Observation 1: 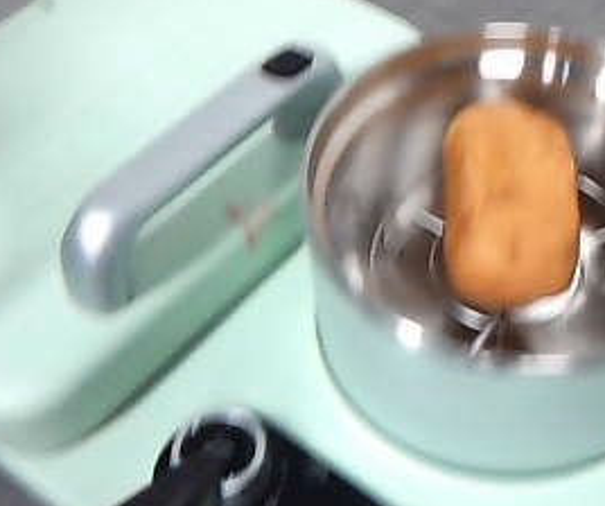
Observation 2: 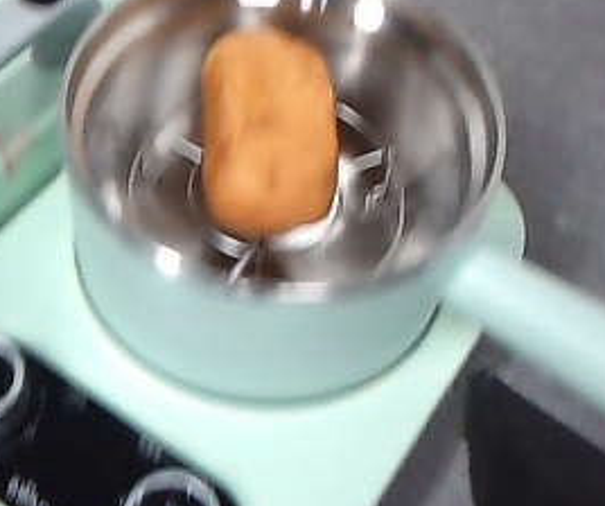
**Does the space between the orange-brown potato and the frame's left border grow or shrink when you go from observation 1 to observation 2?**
shrink

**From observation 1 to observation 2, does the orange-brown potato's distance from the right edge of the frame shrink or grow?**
grow

